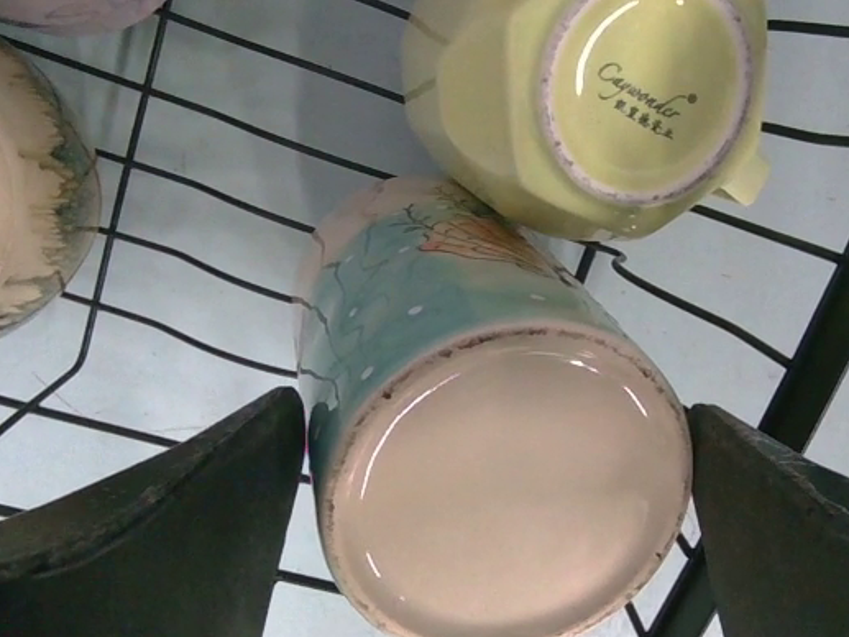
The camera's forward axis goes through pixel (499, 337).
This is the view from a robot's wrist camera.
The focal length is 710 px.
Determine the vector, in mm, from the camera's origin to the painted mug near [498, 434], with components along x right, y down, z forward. (0, 17, 126)
